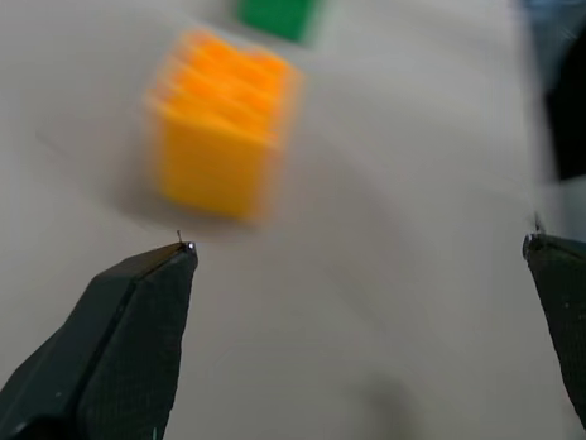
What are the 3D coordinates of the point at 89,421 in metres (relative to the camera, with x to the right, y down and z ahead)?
(-0.024, 0.023, 0.058)

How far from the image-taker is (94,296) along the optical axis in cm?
7.2

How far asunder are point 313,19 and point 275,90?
0.361 ft

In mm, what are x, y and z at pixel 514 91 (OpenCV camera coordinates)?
(111, -64, 245)

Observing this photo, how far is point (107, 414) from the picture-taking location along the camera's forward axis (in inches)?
2.45

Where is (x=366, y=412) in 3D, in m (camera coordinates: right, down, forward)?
(0.020, 0.051, 0.129)

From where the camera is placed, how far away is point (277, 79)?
0.500ft

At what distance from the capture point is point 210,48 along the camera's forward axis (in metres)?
0.15

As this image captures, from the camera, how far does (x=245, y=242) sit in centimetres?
15.6

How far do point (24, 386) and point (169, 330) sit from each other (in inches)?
1.10

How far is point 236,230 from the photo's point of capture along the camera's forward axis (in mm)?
158

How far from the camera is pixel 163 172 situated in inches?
5.89

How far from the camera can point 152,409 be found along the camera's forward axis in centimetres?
7.5

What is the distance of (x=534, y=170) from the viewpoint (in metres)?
0.21

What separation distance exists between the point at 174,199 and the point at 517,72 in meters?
0.20
